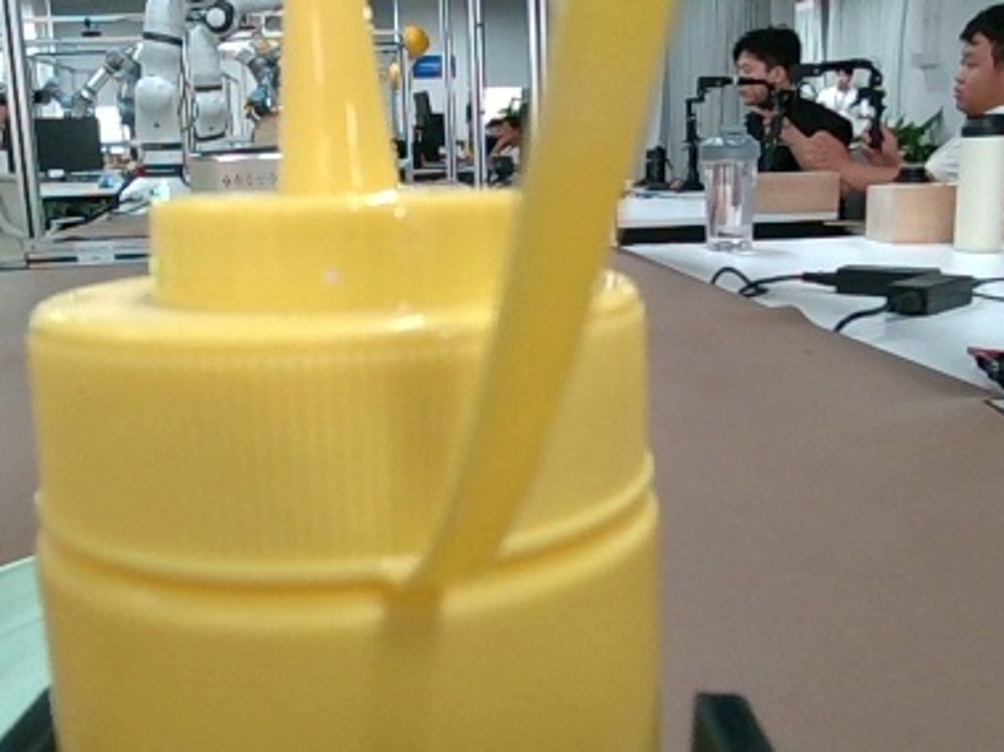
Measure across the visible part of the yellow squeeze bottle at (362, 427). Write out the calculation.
Actual size ≈ 6.1 cm
Edges: (38, 427), (645, 427)
Apparent size = 645 - 38 = 607 px
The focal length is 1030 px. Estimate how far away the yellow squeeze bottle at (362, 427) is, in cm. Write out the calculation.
Depth = focal length * actual size / apparent size = 1030 * 6.1 / 607 = 10.4 cm
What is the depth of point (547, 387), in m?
0.084
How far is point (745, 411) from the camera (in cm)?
67.3
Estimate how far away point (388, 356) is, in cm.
9.0
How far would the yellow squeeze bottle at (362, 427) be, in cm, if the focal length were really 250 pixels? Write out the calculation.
Depth = focal length * actual size / apparent size = 250 * 6.1 / 607 = 2.5 cm
